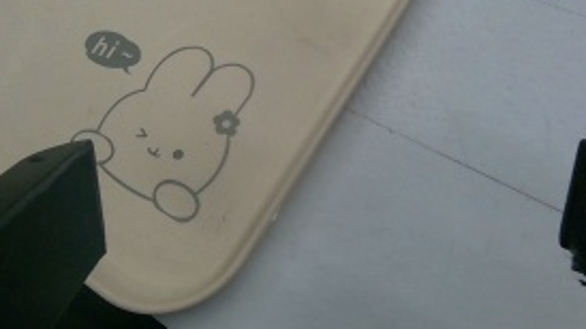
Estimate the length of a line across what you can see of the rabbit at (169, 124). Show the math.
Real span ≈ 6.9 cm
Edges: (128, 189), (213, 58)
Span in pixels = sqrt((213 - 128)^2 + (189 - 58)^2) = 156 px
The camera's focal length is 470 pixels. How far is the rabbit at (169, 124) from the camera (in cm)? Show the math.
Distance = focal length * real span / span in pixels = 470 * 6.9 / 156 = 20.8 cm
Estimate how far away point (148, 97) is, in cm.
20.8
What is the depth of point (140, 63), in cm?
21.7
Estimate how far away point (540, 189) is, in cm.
17.5
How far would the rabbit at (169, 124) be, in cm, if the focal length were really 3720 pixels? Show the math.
Distance = focal length * real span / span in pixels = 3720 * 6.9 / 156 = 164.5 cm
